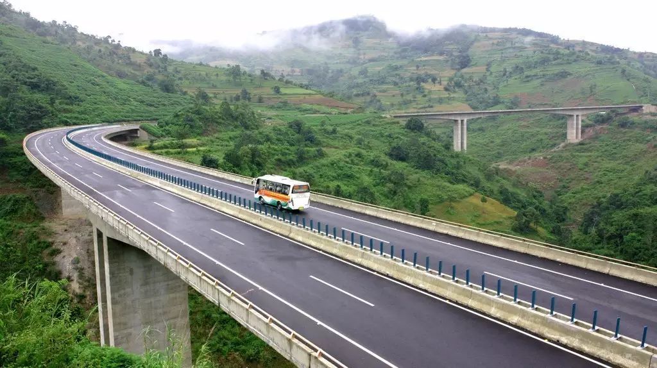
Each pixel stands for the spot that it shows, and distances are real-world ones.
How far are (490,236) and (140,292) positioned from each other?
62.8 ft

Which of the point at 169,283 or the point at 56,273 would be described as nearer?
the point at 169,283

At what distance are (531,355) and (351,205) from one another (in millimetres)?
20286

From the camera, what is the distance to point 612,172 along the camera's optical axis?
77.4 m

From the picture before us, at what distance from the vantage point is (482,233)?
997 inches

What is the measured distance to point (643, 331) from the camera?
48.3 feet

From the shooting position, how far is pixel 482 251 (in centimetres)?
2364

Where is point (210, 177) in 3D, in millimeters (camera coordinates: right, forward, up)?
(-10892, 47938, 623)

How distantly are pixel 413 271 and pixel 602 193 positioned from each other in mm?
58597

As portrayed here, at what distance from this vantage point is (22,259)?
4231 centimetres

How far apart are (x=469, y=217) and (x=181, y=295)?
35.2 metres

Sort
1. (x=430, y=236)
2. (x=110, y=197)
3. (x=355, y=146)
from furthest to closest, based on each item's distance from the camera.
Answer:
1. (x=355, y=146)
2. (x=110, y=197)
3. (x=430, y=236)

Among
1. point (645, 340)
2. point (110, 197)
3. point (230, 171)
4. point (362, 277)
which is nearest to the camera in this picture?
point (645, 340)

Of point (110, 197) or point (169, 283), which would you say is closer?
point (169, 283)

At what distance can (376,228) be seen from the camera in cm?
2834

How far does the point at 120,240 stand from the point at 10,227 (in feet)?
85.1

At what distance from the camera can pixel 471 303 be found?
17.5 metres

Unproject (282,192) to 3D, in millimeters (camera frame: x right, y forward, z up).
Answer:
(-2781, 31406, -525)

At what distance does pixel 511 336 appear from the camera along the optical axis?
15.3m

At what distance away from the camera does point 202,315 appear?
113ft

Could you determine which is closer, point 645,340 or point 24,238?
point 645,340

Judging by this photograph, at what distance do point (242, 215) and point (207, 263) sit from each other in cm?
894

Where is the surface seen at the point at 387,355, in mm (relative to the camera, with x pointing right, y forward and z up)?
(1631, 14242, -4717)
